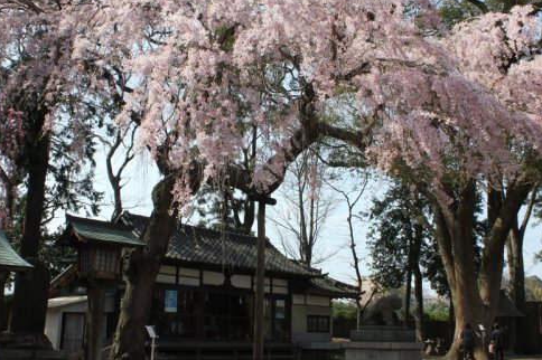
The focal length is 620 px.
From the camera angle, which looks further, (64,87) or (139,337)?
(139,337)

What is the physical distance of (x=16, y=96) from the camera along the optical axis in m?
10.2

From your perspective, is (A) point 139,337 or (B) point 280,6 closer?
(B) point 280,6

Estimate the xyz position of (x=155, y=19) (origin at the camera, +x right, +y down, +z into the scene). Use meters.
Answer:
(-1.67, -2.32, 8.81)

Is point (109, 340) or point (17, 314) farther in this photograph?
point (109, 340)

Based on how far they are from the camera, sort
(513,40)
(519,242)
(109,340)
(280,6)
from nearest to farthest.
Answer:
(280,6), (513,40), (109,340), (519,242)

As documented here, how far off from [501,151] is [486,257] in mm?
12042

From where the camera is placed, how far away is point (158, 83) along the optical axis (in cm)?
791

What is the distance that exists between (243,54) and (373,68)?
1920mm

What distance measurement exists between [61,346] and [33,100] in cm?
1149

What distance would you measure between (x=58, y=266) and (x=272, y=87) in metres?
16.5

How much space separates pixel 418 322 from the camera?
29.9 meters

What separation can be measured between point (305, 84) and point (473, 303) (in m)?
13.3

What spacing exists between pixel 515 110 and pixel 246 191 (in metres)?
4.75

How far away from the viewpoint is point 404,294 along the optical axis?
34.5 meters

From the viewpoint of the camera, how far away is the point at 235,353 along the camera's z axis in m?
19.0

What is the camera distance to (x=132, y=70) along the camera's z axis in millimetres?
8274

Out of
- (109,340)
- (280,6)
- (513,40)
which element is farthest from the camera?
(109,340)

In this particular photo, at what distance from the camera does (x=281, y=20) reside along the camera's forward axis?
8081 mm

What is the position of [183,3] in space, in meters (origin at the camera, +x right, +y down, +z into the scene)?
(-1.23, -2.47, 8.57)

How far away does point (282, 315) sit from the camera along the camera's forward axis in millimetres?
21564

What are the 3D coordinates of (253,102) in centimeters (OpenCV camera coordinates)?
(-24, -107, 843)

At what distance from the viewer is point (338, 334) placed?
34.4m
